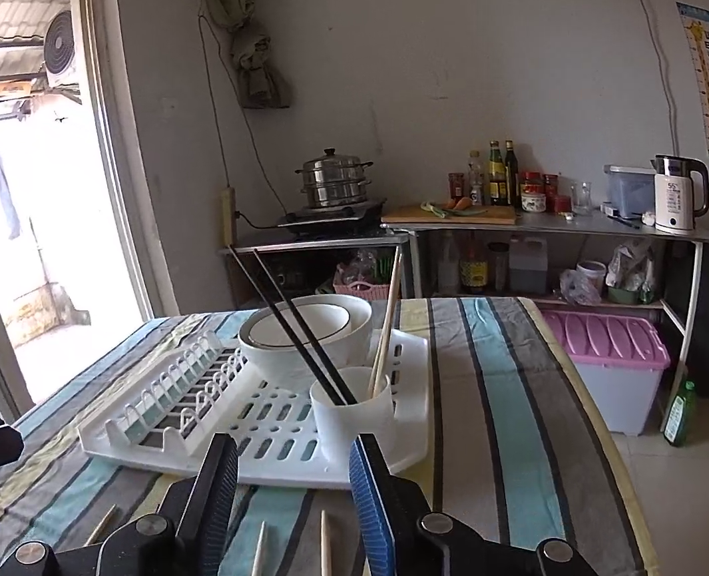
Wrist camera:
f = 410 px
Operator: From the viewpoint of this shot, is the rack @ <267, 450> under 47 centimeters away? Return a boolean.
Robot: True
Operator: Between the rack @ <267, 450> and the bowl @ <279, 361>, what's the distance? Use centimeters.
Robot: 9.0
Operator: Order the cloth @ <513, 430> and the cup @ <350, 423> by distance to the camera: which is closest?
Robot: cup
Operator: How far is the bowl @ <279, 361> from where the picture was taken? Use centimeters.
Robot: 39.7
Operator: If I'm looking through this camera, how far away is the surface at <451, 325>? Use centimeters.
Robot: 58.8
